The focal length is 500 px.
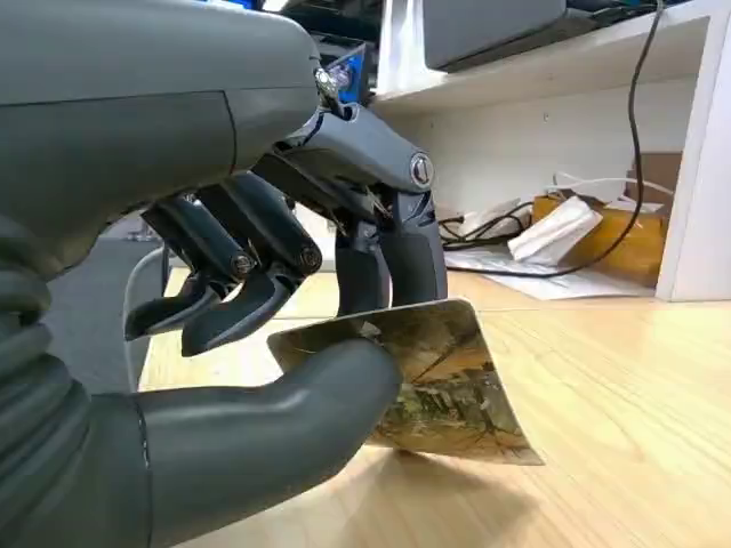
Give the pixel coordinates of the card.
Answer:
(444, 384)

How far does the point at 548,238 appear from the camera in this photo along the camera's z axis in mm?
519

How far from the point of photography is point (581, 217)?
509mm

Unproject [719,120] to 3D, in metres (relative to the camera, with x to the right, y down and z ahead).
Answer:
(0.285, -0.124, 0.387)

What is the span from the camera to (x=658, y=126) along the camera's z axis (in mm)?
609

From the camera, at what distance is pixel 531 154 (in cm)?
83.2

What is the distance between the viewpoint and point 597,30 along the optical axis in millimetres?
486

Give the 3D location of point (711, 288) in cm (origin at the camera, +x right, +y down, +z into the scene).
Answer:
(30.7, 1.3, 42.6)

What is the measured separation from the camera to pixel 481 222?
63.3 cm

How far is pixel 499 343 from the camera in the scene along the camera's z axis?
0.29 meters

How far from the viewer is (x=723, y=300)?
0.44 meters
